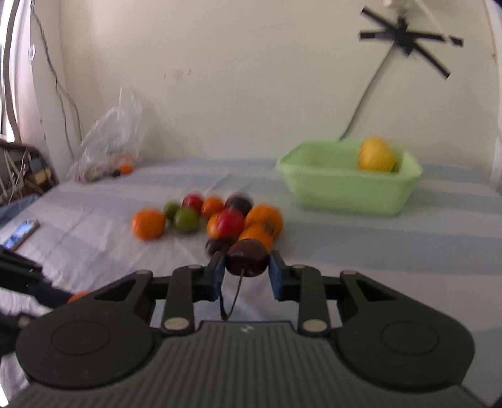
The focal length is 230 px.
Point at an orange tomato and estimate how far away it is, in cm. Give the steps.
Position in the image: (264, 214)
Opposite edges: (248, 213), (282, 225)
Size in pixels = √((282 − 248)² + (225 − 213)²) = 36 px
Real size ≈ 3.5 cm
Depth = focal length × real size ÷ size in pixels = 230 × 3.5 ÷ 36 = 22.4 cm
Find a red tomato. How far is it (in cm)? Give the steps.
Position in the image: (231, 221)
Opposite edges: (229, 237), (230, 208)
Size in pixels = √((230 − 229)² + (237 − 208)²) = 29 px
Real size ≈ 2.6 cm
Depth = focal length × real size ÷ size in pixels = 230 × 2.6 ÷ 29 = 20.6 cm
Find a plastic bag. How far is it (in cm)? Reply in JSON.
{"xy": [112, 145], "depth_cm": 53.7}
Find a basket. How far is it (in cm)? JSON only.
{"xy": [319, 172], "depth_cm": 22.7}
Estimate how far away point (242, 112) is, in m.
0.478
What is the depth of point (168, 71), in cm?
48.4
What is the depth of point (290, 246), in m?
0.216
